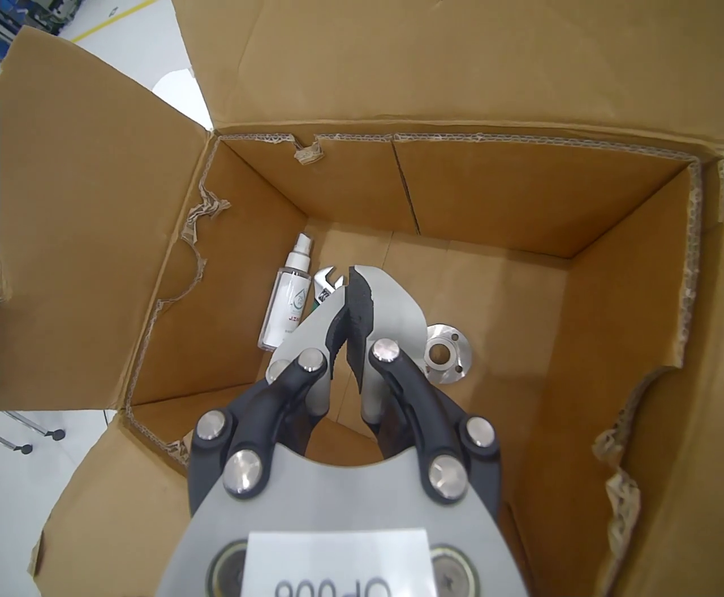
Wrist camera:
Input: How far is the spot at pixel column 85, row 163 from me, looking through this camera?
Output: 154 mm.
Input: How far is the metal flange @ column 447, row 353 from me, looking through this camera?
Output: 254 mm.
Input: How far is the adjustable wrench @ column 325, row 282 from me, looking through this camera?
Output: 305 mm.
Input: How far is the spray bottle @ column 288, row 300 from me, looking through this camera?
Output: 290 mm.
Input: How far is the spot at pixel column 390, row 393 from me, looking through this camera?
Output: 83 mm.
